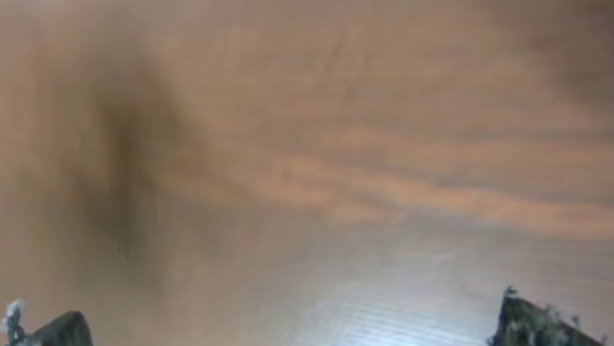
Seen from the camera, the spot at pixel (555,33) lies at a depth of 24.2 cm.
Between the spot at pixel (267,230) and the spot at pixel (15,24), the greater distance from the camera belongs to the spot at pixel (15,24).
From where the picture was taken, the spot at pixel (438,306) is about 25.4 cm away.
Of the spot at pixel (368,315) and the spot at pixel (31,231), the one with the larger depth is the spot at pixel (31,231).
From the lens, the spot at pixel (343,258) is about 28.3 cm away.
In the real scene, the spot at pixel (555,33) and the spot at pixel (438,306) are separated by 15.0 cm, point to point.
